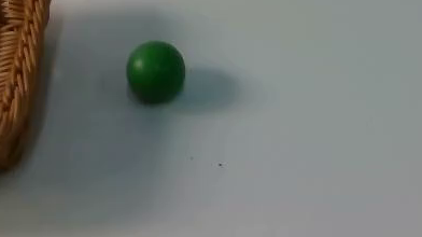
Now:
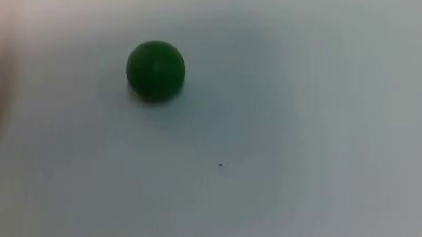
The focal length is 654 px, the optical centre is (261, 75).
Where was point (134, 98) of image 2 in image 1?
[134, 100]
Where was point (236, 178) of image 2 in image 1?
[236, 179]
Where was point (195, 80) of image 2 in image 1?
[195, 81]
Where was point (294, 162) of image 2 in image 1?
[294, 163]
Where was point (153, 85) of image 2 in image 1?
[153, 86]
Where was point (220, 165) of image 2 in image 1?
[220, 166]
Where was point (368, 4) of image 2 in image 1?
[369, 5]
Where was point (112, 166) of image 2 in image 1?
[112, 167]
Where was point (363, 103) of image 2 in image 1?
[363, 105]
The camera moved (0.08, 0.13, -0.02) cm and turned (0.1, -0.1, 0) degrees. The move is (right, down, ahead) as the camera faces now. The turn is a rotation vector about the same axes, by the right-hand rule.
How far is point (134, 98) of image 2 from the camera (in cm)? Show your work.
Match in image 1: (134, 100)
Lens distortion: small
Corrected for the turn = (134, 100) rotated by (-0.1, 0.1, 0) degrees = (135, 101)
Shift in y = 101 - 98 = 3 px, too small to triangulate
Depth ≈ 49.6 cm
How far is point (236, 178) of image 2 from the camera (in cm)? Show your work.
Match in image 1: (236, 179)
Lens distortion: small
Corrected for the turn = (236, 179) rotated by (-0.1, 0.1, 0) degrees = (237, 180)
Shift in y = 180 - 178 = 2 px, too small to triangulate
Depth ≈ 44.5 cm
